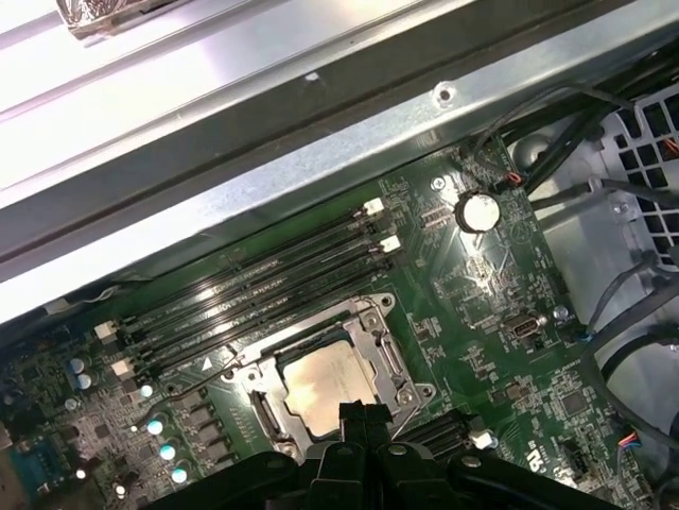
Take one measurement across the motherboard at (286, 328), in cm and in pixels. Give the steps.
True span ≈ 29.5 cm
Endpoints: (49, 329), (580, 327)
Apparent span = √((580 - 49)² + (329 - 327)²) = 531 px
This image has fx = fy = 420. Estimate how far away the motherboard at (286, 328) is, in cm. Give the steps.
Depth = focal length × true span / apparent span = 420 × 29.5 / 531 = 23.3 cm
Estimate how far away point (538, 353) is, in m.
0.241
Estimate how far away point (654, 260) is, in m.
0.253
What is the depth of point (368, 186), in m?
0.232
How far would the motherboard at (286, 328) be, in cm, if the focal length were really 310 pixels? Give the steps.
Depth = focal length × true span / apparent span = 310 × 29.5 / 531 = 17.2 cm
